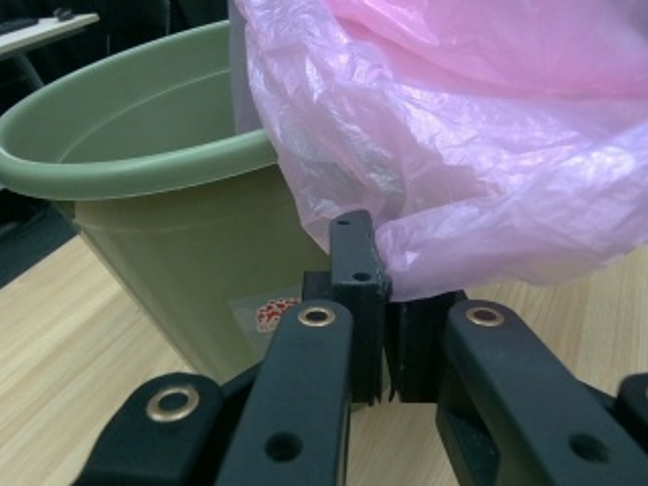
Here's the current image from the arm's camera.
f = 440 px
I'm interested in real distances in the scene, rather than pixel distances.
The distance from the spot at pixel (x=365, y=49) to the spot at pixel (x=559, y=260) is 7.5cm.
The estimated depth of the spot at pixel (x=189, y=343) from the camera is 21.9cm.
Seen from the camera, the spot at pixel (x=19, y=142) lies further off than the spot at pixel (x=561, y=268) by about 11.9cm.
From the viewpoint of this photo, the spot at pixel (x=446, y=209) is 8.7cm away.
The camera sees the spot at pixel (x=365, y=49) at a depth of 11.8cm.
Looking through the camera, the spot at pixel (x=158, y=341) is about 35.2cm away.
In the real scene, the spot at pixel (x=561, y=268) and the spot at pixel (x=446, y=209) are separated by 2.4cm, point to point.
